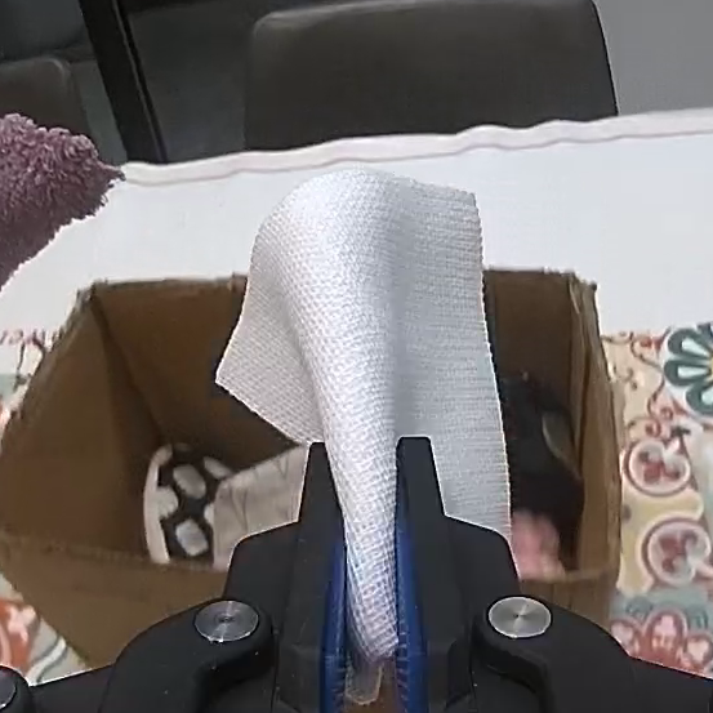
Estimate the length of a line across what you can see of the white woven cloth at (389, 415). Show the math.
Physical span ≈ 3.9 cm
Endpoints: (276, 428), (500, 404)
Apparent span = √((500 − 276)² + (428 − 404)²) = 225 px
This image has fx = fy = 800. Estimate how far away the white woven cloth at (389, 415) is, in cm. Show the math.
Distance = focal length × physical span ÷ apparent span = 800 × 3.9 ÷ 225 = 13.9 cm
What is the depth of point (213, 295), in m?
0.36
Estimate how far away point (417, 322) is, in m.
0.14
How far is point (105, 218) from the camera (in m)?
0.73
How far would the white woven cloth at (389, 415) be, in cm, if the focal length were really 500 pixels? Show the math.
Distance = focal length × physical span ÷ apparent span = 500 × 3.9 ÷ 225 = 8.7 cm
